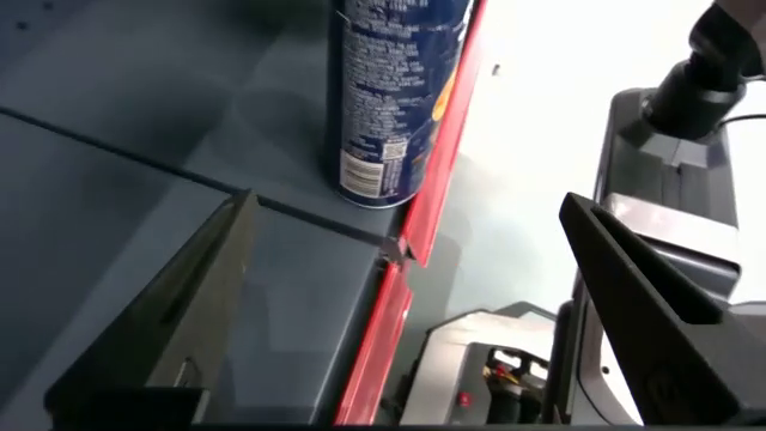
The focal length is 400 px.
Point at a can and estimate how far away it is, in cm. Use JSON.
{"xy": [397, 37], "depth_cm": 15.3}
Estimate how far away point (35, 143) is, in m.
0.249
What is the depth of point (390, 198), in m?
0.246
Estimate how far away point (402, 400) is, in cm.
94.7
